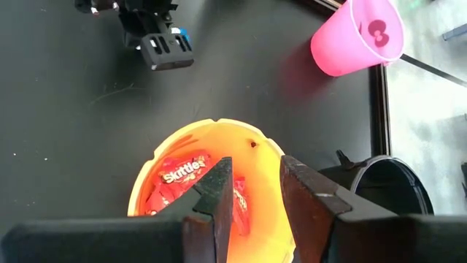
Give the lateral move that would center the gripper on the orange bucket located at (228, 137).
Left by 0.6 in.

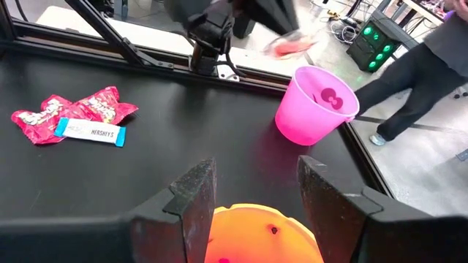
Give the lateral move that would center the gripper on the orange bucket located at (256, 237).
Right by 0.5 in.

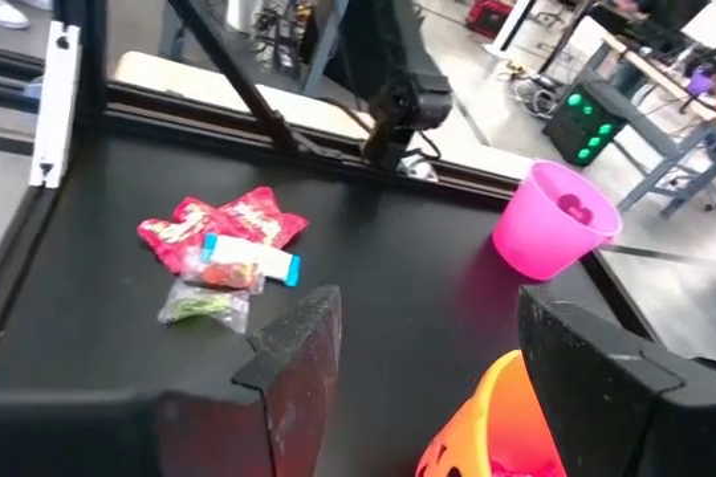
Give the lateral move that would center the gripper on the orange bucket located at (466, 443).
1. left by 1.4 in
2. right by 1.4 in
2.

